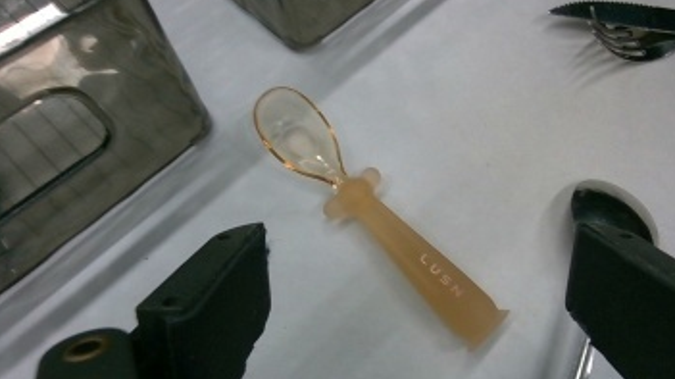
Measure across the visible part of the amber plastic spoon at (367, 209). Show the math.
Physical size ≈ 14.2 cm
Opposite edges: (261, 96), (487, 337)
Size in the image = sqrt((487 - 261)^2 + (337 - 96)^2) = 330 px
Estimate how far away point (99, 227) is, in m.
0.17
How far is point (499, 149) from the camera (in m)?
0.19
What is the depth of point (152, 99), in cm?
14.4
